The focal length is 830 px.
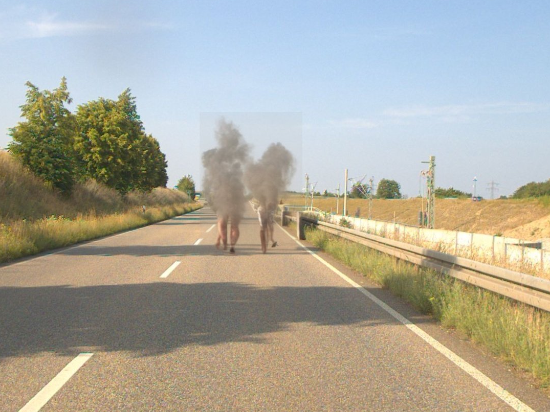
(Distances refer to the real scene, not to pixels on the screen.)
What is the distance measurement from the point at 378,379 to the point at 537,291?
110 inches

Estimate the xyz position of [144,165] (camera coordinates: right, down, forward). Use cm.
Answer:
(-1223, -355, 7688)

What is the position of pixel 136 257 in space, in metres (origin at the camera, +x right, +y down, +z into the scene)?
(-3.62, 1.29, 21.60)

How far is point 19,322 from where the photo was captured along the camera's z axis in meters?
10.0

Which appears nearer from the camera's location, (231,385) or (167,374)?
(231,385)

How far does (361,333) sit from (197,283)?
5898 mm

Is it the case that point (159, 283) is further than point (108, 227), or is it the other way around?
point (108, 227)

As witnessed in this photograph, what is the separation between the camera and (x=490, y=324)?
8.93m

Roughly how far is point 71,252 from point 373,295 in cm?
1229

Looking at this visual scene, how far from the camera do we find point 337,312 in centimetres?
1148

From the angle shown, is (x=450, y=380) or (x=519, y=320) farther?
(x=519, y=320)

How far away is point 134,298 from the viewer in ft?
41.2

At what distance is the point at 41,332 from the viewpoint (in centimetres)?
937

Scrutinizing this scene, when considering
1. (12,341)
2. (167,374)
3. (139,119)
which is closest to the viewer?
(167,374)

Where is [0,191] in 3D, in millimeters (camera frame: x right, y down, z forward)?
(-11467, -586, 34237)

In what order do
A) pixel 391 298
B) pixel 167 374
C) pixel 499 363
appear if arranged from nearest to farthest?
pixel 167 374 → pixel 499 363 → pixel 391 298

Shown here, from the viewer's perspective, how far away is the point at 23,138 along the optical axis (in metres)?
47.3

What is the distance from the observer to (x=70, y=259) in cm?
2064

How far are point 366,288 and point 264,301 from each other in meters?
2.81

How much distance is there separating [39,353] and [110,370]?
0.97 meters

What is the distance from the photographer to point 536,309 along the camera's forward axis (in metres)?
9.11

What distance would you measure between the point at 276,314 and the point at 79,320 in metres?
2.58

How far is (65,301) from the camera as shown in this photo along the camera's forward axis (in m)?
12.1
